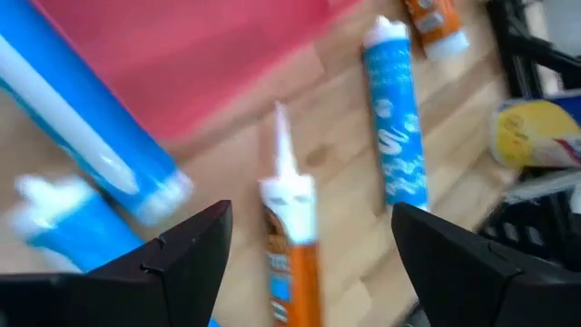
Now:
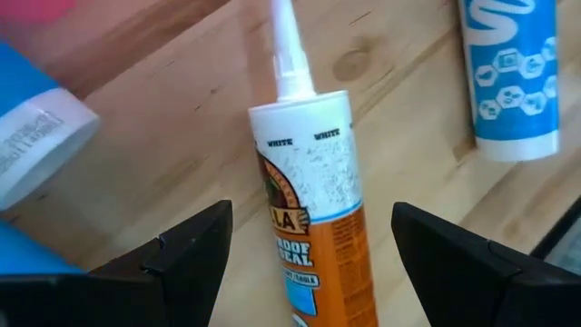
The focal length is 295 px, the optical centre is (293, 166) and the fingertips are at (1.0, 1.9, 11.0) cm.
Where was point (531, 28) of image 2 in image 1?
[407, 149]
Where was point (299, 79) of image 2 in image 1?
[287, 167]
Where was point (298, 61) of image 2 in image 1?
[287, 157]
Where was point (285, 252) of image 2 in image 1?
[273, 261]
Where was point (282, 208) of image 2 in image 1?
[274, 236]
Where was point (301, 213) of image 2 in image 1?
[285, 240]
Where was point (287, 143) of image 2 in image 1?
[279, 200]
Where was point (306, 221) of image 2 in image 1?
[288, 245]
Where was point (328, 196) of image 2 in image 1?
[301, 231]
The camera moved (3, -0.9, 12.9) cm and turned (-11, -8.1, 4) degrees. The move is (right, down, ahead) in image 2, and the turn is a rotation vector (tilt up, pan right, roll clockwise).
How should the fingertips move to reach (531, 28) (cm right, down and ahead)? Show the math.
Match in image 1: (407, 149)
Lens distortion: small
With the camera's turn undone = (407, 149) rotated by (11, 8.1, -4) degrees = (459, 77)
Parallax in x = 459 − 531 = -72 px
Pixels from centre = 459 − 293 = 166 px
Depth = (focal length × move right − pixels from centre × move ahead) / parallax = (295 × 3 − 166 × 12.9) / (-72) = (885 − 2141.4) / (-72) = -1256.4 / (-72) = 17.5 cm
Right of the camera ≈ 14.4 cm
Down from the camera ≈ -8.3 cm
From the fingertips = (right, down, depth) − fingertips = (14.4, -8.3, 17.5) − (1.0, 1.9, 11.0) = (13.4, -10.2, 6.5) cm
Between the fingers? no
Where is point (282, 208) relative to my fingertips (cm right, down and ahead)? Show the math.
Match in image 1: (274, 236)
Lens distortion: small
With the camera's turn undone = (274, 236) rotated by (11, 8.1, -4) degrees = (319, 178)
Parallax in x = 319 − 282 = 37 px
Pixels from centre = 319 − 293 = 26 px
Depth = (focal length × move right − pixels from centre × move ahead) / parallax = (295 × 3 − 26 × 12.9) / 37 = (885 − 335.4) / 37 = 549.6 / 37 = 14.9 cm
Right of the camera = (x − centre x) × depth / focal length = (282 − 293) × 14.9 / 295 = -0.6 cm
Down from the camera = (y − centre y) × depth / focal length = (208 − 166) × 14.9 / 295 = 2.1 cm
From the fingertips = (right, down, depth) − fingertips = (-0.6, 2.1, 14.9) − (1.0, 1.9, 11.0) = (-1.6, 0.2, 3.9) cm
Between the fingers? no
